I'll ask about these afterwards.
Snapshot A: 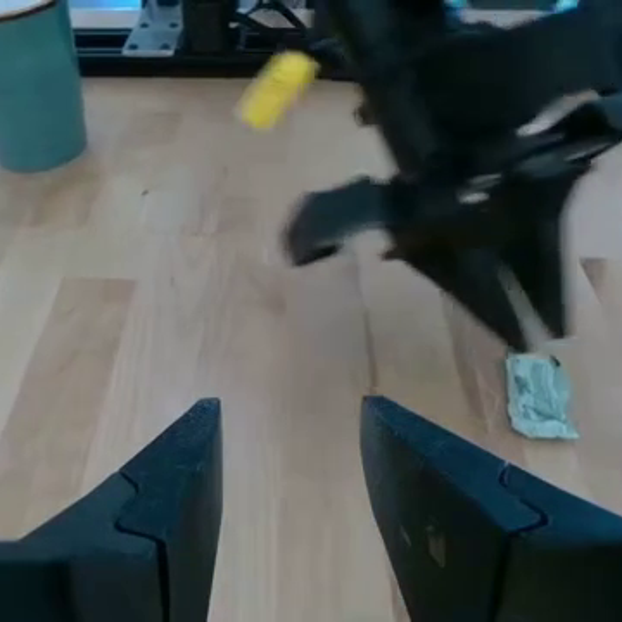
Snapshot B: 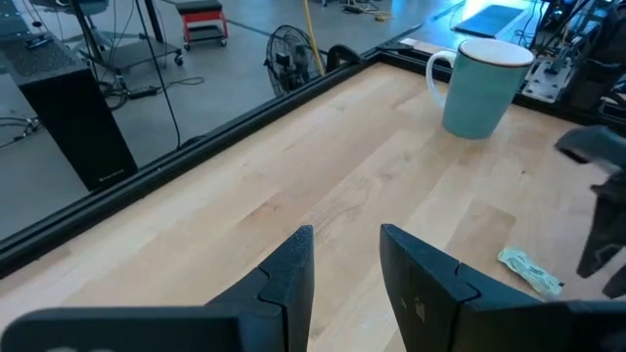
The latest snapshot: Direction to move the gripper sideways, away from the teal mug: left.
